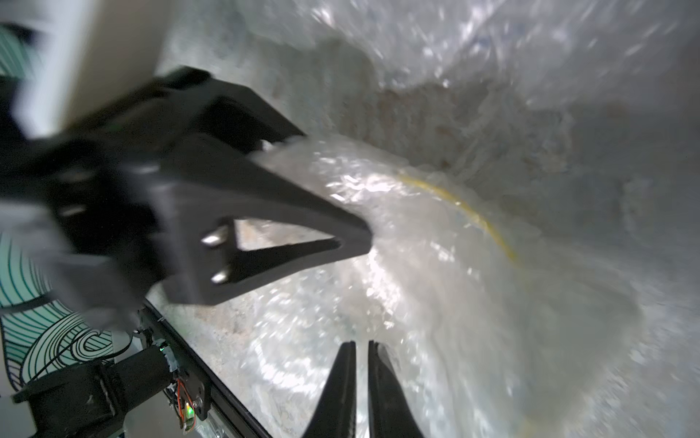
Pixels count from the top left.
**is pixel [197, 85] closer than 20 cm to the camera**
Yes

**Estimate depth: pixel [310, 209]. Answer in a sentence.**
Pixel [310, 209] appears at a camera distance of 9.1 cm.

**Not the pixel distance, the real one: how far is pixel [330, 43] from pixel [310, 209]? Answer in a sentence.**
Pixel [310, 209] lies at a distance from pixel [330, 43] of about 13.1 cm.

